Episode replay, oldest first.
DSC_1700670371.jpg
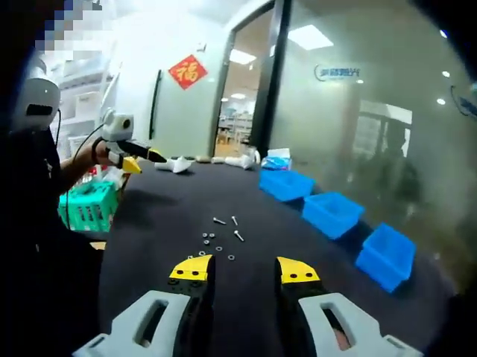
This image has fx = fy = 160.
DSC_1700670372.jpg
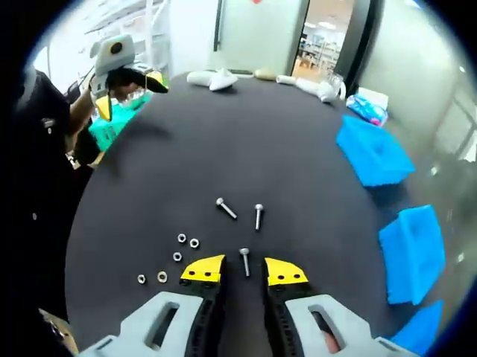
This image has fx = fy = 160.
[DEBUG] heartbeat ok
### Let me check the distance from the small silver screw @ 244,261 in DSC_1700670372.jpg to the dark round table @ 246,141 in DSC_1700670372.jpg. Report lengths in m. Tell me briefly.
My estimate is 0.156 m.

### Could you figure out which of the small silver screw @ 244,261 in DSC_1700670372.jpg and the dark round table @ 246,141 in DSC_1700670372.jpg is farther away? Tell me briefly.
Probably the dark round table.

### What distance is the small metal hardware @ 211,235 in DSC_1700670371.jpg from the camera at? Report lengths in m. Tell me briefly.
It's about 0.256 m away.

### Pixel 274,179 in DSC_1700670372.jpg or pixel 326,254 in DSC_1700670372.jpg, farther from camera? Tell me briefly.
Probably pixel 274,179 in DSC_1700670372.jpg.

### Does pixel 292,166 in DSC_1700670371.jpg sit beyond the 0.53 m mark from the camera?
Yes.

